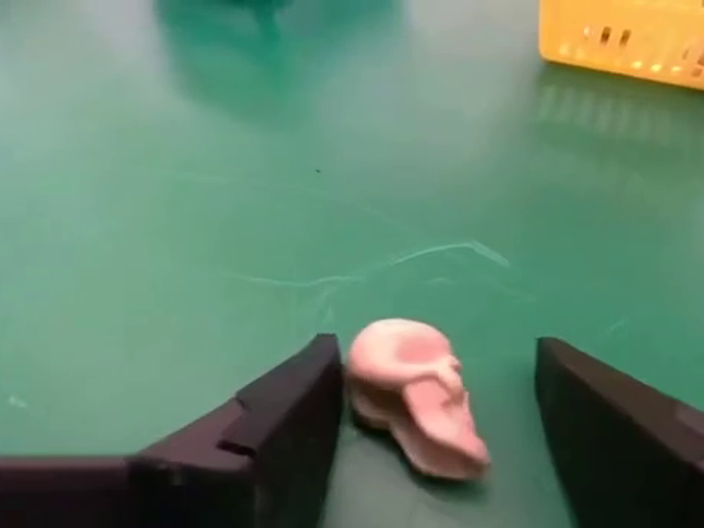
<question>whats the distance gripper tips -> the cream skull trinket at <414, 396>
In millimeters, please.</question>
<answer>22 millimeters</answer>
